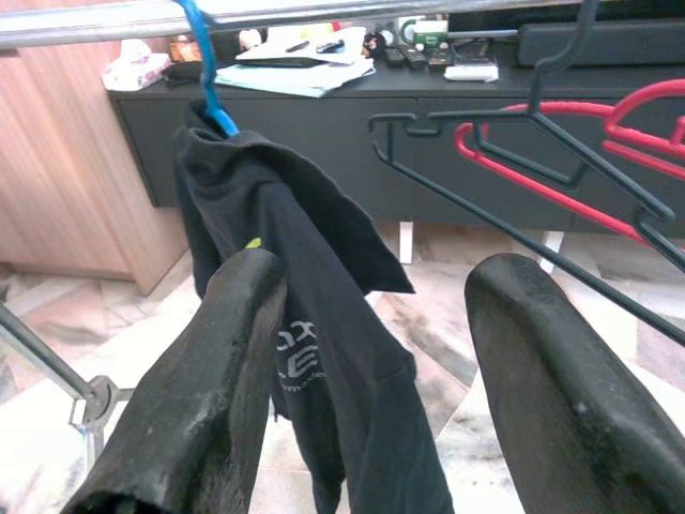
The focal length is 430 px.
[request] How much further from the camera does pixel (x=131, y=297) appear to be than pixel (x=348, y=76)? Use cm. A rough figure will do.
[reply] 34 centimetres
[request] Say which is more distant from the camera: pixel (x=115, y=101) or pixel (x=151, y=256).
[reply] pixel (x=151, y=256)
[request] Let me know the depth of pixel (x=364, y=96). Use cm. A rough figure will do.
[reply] 91 centimetres
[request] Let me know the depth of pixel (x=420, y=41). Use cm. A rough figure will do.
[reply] 108 centimetres
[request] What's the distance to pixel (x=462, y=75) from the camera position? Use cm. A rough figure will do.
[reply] 90 centimetres
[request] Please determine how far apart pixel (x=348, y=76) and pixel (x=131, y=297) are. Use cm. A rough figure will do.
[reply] 90 centimetres
